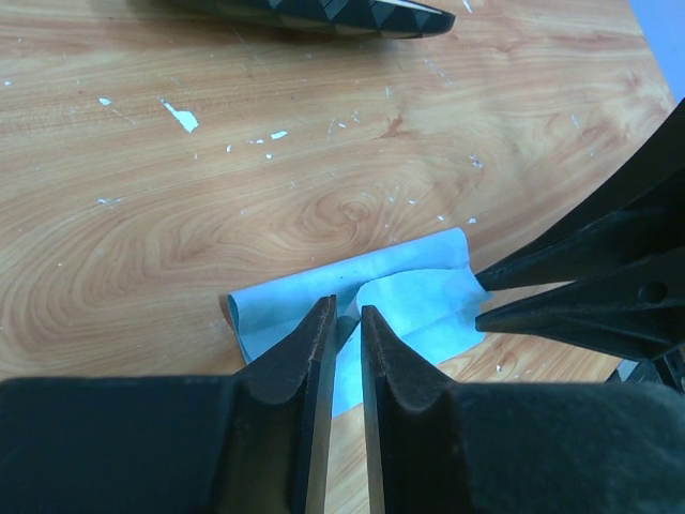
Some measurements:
Operator: Along the gripper's pointing direction, how far is the fingertip plane from the small light blue cloth seen at (417, 305)?
Robot: 3.2 cm.
Operator: I need to center on the small light blue cloth seen at (417, 305). Shift left or right?
Robot: Right.
